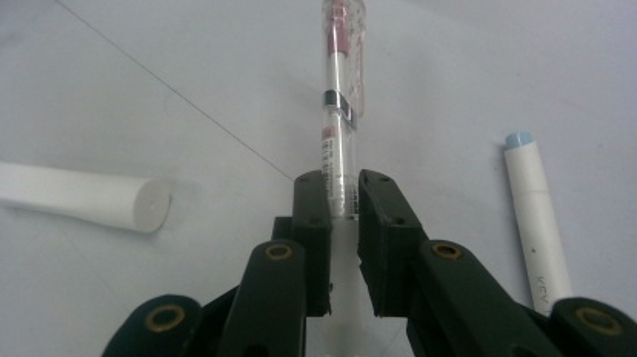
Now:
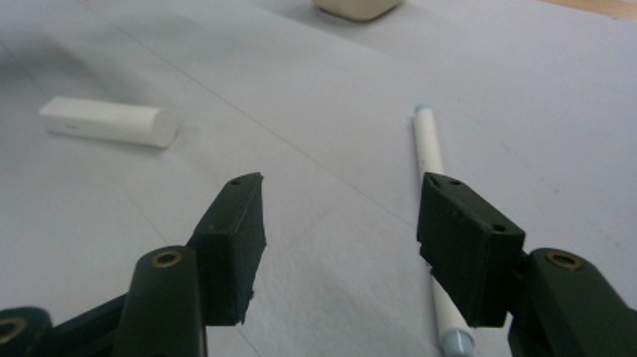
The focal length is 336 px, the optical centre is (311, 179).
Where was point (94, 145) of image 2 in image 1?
[66, 223]
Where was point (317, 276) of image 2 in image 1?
out of view
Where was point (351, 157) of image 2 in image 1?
hidden
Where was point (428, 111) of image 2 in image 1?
[532, 148]
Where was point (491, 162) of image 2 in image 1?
[629, 227]
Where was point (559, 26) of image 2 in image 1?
out of view
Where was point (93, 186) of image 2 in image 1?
[79, 297]
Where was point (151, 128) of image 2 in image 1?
[133, 218]
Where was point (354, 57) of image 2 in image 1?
[399, 28]
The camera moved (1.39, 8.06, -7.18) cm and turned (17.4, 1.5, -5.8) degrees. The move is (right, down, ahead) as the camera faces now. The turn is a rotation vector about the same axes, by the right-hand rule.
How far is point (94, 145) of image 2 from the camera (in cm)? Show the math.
Match in image 1: (66, 223)
Lens distortion: small
With the camera's turn undone = (66, 223) rotated by (-17.4, -1.5, 5.8) degrees = (23, 307)
Disparity in y = 307 - 145 = 162 px
Pixels from centre = 307 - 179 = 128 px
Depth = (focal length · move down - pixels from centre · move ahead) / disparity = (336 · 8.06 - 128 · (-7.18)) / 162 = (2708.16 - (-919.04)) / 162 = 3627.2 / 162 = 22.4 cm
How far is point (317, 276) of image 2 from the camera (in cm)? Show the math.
Match in image 1: out of view, so can't triangulate
Estimated depth ≈ 15.5 cm
